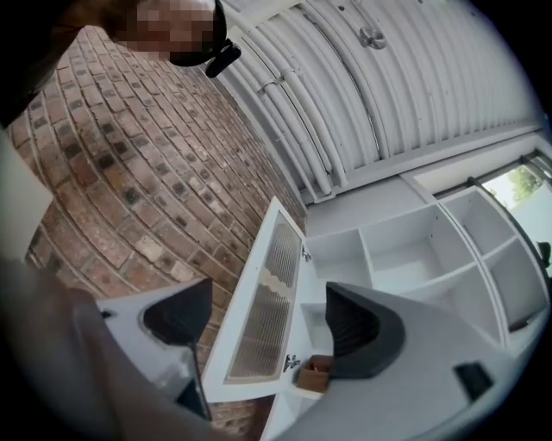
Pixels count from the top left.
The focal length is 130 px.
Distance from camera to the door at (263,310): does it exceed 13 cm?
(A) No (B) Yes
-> (B)
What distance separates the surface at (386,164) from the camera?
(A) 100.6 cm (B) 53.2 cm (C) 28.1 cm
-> (A)
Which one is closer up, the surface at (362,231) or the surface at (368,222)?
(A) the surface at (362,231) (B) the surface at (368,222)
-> (A)
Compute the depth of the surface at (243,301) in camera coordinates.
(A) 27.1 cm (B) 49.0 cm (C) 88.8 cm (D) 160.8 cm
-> (A)
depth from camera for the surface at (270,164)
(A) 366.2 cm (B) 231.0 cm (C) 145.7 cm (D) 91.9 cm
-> (D)
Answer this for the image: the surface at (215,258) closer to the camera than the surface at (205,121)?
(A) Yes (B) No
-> (A)
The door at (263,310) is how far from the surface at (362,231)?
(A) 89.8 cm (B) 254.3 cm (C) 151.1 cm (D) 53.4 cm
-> (D)
